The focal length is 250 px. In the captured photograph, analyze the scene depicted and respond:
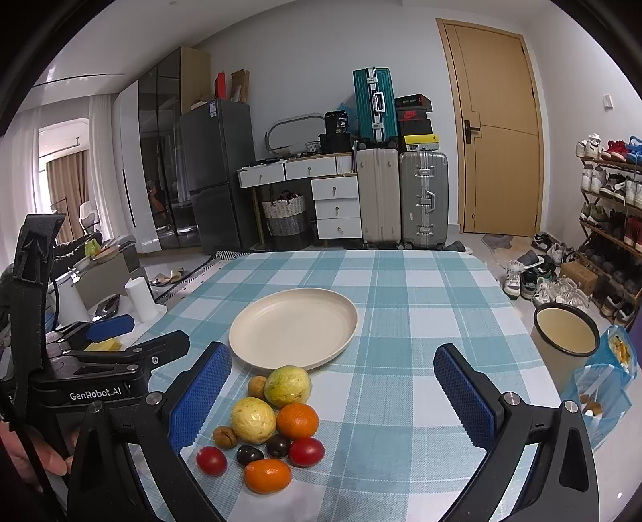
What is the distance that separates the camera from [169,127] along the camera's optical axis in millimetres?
1717

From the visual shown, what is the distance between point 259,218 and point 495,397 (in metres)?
2.168

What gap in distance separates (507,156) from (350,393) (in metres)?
2.474

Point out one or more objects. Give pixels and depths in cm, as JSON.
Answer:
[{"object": "plate", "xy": [257, 333], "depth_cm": 35.8}]

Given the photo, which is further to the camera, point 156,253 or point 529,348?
point 156,253

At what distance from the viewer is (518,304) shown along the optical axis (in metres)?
1.051

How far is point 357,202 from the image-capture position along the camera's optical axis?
1786mm

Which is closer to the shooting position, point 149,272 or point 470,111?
point 470,111

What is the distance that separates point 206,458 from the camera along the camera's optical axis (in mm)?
157

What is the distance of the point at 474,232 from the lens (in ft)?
6.821

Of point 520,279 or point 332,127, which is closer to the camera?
point 520,279

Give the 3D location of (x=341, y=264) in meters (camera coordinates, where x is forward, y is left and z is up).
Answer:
(0.575, -0.022, 0.031)

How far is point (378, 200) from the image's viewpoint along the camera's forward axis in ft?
5.706

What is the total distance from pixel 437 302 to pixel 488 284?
116mm

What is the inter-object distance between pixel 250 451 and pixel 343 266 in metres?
0.441

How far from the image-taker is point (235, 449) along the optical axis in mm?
191

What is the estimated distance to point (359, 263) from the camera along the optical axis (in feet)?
1.870

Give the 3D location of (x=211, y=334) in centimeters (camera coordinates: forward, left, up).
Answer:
(37.1, 20.2, -9.5)
